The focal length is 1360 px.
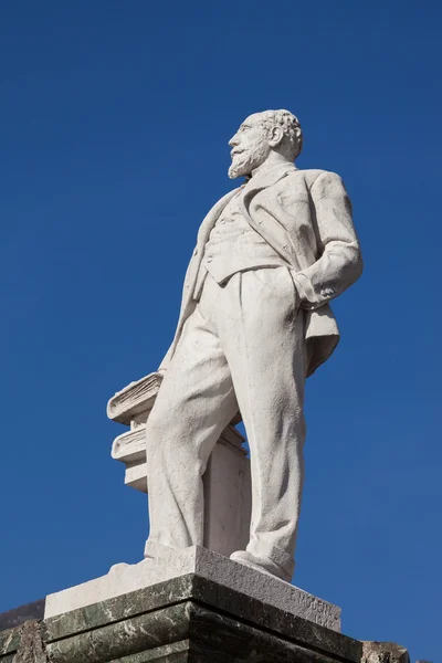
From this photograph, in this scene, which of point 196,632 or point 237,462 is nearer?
point 196,632

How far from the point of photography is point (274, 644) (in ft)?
23.1

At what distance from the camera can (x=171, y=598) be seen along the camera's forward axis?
6.81 meters

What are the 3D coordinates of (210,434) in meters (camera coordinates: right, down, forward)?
(-0.06, 0.60, 7.91)

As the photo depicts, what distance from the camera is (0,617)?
731 inches

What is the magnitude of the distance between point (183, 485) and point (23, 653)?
1.28m

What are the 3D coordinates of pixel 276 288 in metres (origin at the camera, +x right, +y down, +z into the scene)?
(0.32, -0.25, 7.92)

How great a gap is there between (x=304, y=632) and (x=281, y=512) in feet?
2.25

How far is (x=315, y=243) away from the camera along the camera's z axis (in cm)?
827

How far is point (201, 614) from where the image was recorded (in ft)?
22.1

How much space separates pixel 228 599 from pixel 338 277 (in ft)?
6.89

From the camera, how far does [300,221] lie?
26.8ft

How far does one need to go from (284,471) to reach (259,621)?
95 cm

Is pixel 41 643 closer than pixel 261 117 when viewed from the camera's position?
Yes

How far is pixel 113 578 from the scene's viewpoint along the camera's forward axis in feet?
23.9

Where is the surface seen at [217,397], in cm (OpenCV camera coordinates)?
(-2, 38, 795)

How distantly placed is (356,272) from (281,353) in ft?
2.43

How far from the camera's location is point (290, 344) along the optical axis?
7855mm

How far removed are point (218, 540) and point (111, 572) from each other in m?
0.82

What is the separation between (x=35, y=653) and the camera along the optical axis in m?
7.44
